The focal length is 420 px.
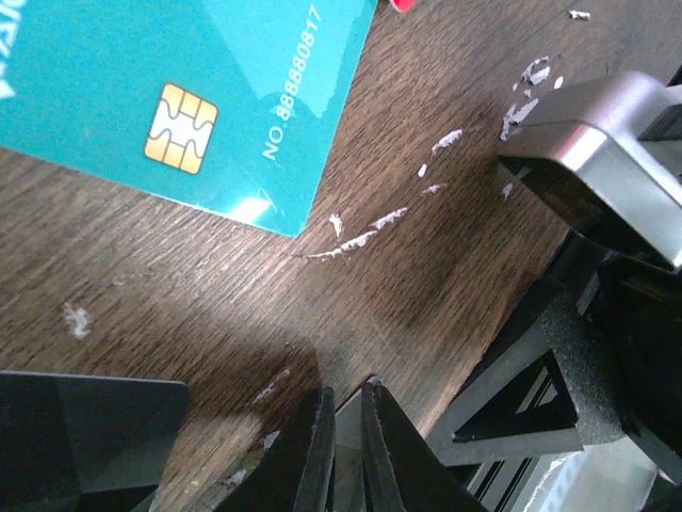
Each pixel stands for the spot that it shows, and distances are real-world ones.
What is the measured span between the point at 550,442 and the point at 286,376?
0.384ft

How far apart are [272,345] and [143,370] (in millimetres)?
25

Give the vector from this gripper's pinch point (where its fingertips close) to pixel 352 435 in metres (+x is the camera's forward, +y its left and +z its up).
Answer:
(0.011, -0.001, -0.010)

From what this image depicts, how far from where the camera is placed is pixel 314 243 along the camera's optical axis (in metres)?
0.085

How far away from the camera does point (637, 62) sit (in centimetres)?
17.8

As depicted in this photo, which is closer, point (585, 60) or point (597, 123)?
point (597, 123)

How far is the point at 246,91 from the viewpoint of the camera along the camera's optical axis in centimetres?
6.7

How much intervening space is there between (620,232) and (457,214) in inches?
1.53

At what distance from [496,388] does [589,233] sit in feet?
0.205

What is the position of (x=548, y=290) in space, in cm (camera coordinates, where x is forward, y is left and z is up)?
(14.6, -7.1, -1.1)

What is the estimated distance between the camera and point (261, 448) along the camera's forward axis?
8.8 centimetres

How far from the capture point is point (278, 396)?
0.088 meters

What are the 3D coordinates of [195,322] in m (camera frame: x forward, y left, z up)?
(0.072, 0.026, -0.011)

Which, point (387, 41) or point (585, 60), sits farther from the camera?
point (585, 60)

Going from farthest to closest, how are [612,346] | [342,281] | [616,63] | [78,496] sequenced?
1. [616,63]
2. [612,346]
3. [342,281]
4. [78,496]

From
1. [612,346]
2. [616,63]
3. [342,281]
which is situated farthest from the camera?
[616,63]

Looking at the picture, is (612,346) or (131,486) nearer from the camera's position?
(131,486)

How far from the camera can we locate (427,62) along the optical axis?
94 mm

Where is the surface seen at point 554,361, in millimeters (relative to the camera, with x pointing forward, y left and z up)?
(145, -73, -35)

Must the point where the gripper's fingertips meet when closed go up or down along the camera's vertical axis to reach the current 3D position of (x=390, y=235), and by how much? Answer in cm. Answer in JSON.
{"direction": "up", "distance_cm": 4.1}

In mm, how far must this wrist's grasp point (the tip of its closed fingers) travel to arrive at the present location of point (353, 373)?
10

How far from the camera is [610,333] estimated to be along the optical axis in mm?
141

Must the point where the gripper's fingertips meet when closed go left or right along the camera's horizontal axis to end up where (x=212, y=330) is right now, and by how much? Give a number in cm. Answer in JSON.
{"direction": "left", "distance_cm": 2.4}

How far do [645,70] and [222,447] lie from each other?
0.227 meters

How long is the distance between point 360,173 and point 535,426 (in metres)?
0.124

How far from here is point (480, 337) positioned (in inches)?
5.59

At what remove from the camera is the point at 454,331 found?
13.0cm
